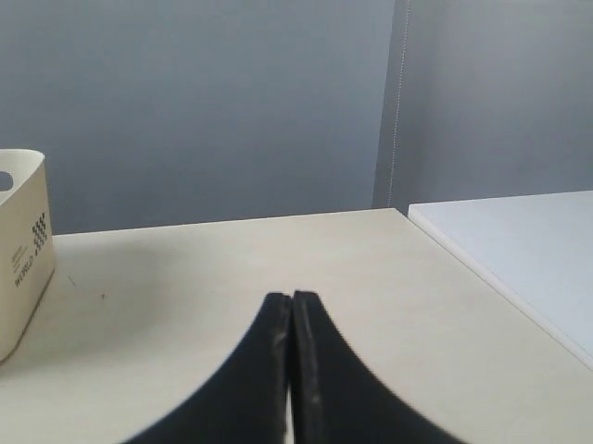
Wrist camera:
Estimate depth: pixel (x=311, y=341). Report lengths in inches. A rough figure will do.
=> 4 inches
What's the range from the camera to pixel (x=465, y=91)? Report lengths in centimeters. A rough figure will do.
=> 92 centimeters
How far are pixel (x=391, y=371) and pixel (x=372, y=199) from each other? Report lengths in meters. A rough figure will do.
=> 0.72 meters
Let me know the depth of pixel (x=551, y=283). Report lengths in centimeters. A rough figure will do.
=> 54 centimeters
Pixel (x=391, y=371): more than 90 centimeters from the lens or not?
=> no
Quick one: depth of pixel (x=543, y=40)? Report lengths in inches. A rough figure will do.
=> 32 inches
